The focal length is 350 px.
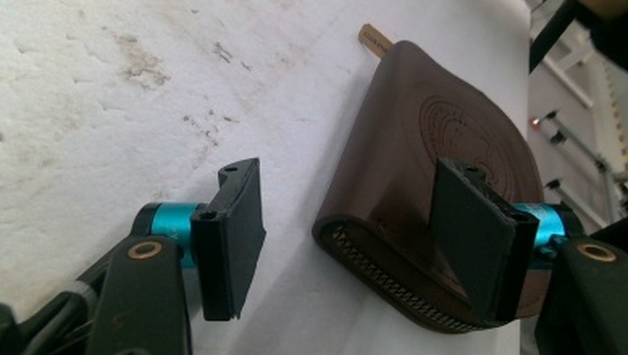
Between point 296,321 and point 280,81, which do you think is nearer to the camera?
point 296,321

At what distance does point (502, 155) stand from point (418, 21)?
13.1cm

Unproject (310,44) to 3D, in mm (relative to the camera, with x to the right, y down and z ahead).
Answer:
(-1, -61, 161)

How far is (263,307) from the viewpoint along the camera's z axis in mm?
96

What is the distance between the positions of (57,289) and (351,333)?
0.077 m

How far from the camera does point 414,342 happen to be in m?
0.114

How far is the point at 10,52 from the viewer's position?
0.095 metres

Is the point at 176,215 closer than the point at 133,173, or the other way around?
the point at 176,215

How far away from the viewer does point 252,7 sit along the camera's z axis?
0.153 m

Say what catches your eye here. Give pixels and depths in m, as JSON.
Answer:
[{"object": "brown pouch", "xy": [425, 175], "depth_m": 0.104}]

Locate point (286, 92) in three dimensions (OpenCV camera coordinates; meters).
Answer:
(-0.011, -0.034, 0.139)

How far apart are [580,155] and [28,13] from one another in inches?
103.83

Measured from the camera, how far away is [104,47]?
0.109 meters

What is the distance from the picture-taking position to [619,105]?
8.399 ft

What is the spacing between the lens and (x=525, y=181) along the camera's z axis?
13.8cm

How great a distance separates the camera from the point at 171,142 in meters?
0.105

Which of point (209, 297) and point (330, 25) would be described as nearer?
point (209, 297)

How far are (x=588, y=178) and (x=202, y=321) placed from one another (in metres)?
2.516
